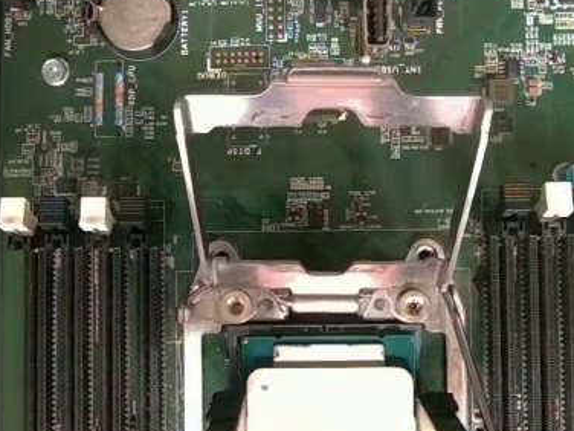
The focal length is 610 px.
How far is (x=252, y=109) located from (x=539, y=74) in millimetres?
80

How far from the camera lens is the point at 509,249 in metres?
0.16

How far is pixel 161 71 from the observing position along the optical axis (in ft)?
0.55

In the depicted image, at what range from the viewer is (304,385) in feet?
0.52

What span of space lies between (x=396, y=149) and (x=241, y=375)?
2.87 inches

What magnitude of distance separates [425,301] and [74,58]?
117 millimetres

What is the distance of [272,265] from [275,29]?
0.07 metres

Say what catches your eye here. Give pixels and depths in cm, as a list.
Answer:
- cpu cover [336,104]: 16.4 cm

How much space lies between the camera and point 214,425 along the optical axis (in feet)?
0.45

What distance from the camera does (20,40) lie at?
0.553ft

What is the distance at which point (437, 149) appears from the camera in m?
0.17

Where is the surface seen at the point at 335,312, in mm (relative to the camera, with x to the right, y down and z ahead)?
(13, 25, 160)

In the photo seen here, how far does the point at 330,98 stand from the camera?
164 mm

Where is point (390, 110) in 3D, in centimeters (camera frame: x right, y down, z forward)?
(2.8, -2.9, 16.4)

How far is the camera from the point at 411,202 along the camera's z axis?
0.542 feet
